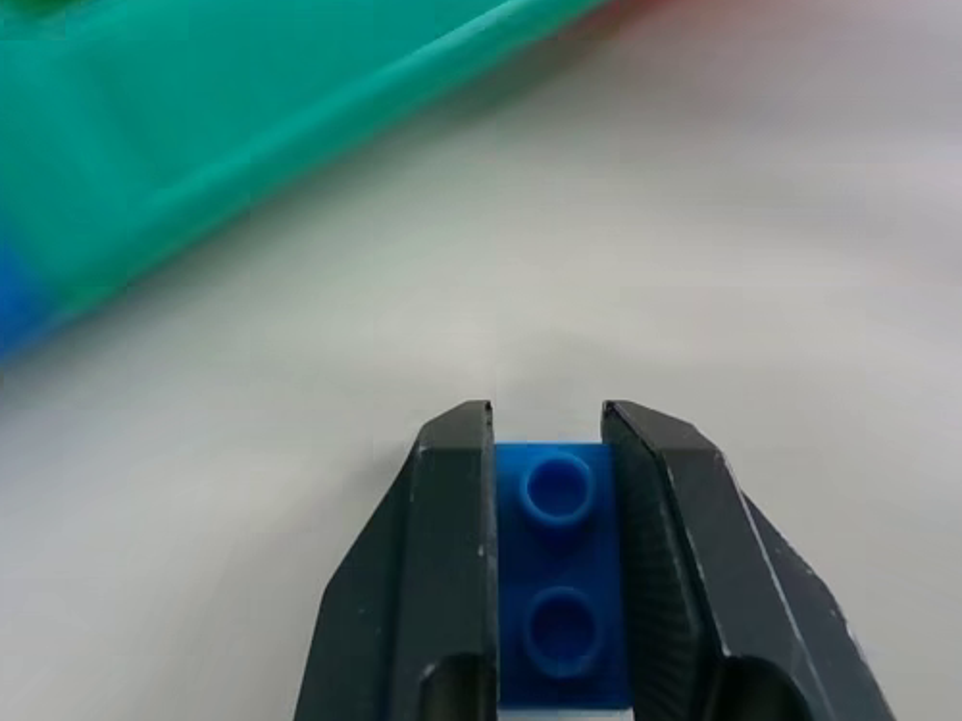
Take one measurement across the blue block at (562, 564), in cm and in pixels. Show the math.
Real span: about 2.9 cm
Edges: (560, 443), (565, 711)
Apparent span = sqrt((565 - 560)^2 + (711 - 443)^2) = 268 px
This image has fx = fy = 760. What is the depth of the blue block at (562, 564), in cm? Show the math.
Depth = focal length * real span / apparent span = 760 * 2.9 / 268 = 8.2 cm
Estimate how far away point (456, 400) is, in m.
0.11
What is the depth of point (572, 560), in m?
0.08
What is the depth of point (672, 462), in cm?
7.5
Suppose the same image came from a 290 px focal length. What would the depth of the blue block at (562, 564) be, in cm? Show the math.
Depth = focal length * real span / apparent span = 290 * 2.9 / 268 = 3.1 cm
